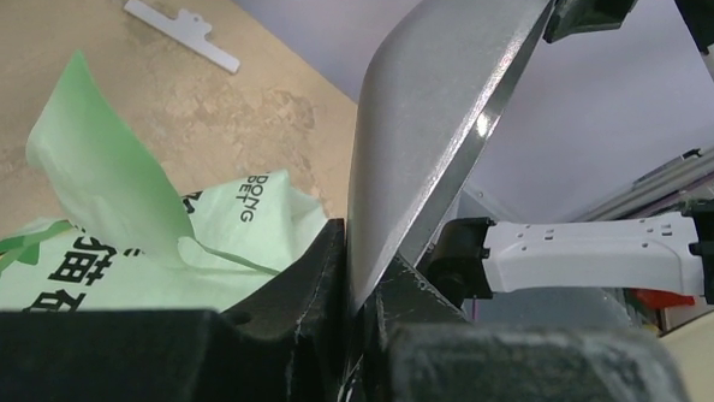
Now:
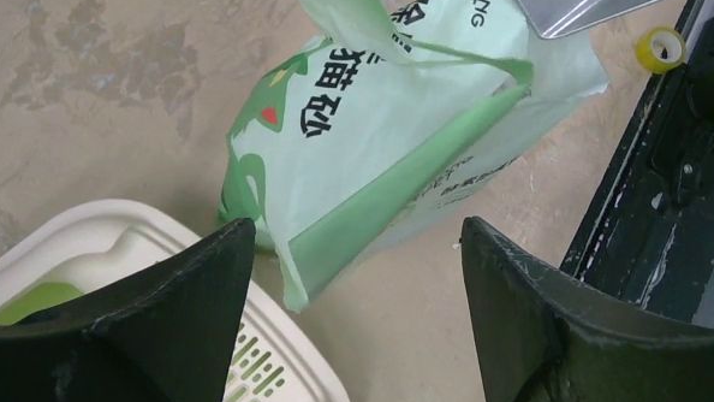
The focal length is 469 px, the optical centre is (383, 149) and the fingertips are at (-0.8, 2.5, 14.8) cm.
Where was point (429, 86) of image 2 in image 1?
[206, 292]
